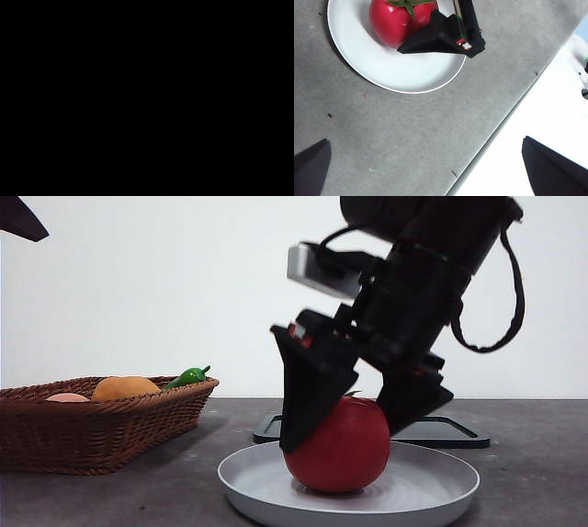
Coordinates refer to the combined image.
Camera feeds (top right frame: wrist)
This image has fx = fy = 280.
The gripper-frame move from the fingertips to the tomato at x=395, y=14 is 0.035 m left, 0.031 m up and 0.201 m forward.
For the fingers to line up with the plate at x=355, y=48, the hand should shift 0.085 m left.
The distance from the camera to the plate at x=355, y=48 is 0.327 m.
